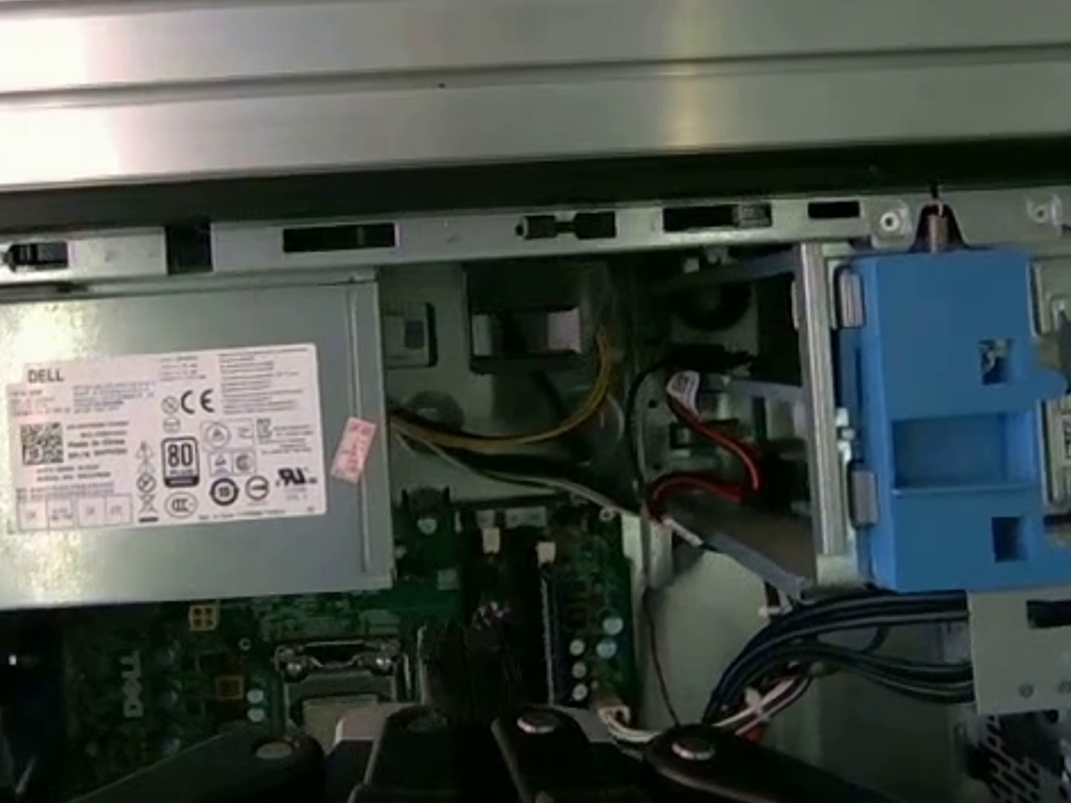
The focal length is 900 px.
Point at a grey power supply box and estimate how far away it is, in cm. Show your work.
Pixel: (128, 448)
Edges: (108, 296), (125, 602)
Apparent size = sqrt((125 - 108)^2 + (602 - 296)^2) = 306 px
Real size ≈ 7.6 cm
Depth = focal length * real size / apparent size = 900 * 7.6 / 306 = 22.4 cm
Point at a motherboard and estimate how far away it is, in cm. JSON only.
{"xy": [516, 584], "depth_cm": 35.8}
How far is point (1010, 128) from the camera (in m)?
0.39
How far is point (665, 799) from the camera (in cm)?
10.4
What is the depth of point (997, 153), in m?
0.22
